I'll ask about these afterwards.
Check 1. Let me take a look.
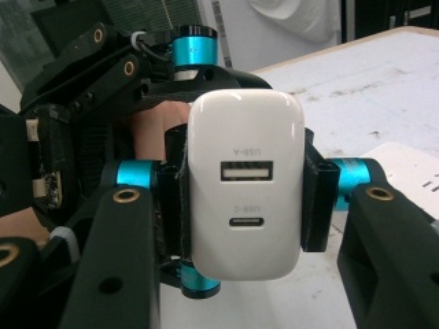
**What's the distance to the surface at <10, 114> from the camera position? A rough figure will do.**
12 centimeters

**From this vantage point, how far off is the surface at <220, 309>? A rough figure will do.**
20 centimeters

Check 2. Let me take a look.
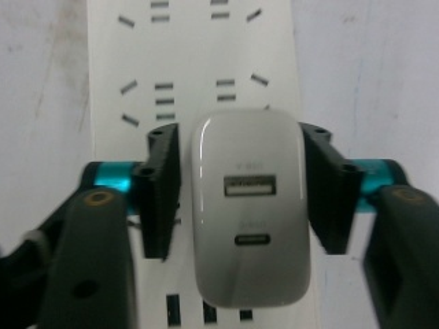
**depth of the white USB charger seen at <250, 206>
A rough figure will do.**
9 centimeters

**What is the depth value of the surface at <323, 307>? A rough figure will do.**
15 centimeters

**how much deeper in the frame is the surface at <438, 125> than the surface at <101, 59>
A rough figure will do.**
4 centimeters

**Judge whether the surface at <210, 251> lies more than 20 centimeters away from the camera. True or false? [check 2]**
false

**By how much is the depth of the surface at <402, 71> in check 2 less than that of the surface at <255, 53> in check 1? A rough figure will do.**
165 centimeters

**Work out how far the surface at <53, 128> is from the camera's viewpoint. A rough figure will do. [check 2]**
15 centimeters

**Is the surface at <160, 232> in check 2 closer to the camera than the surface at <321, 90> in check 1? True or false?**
true

